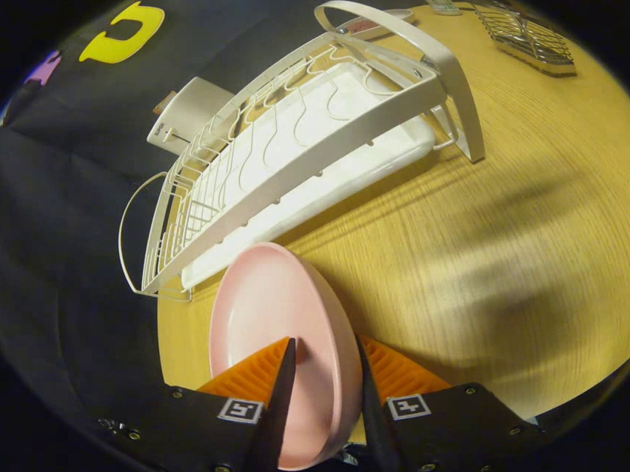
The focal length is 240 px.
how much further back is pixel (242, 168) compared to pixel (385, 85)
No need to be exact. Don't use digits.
Twelve centimetres
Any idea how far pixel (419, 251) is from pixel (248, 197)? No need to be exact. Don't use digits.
Eleven centimetres
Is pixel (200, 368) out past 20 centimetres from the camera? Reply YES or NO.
YES
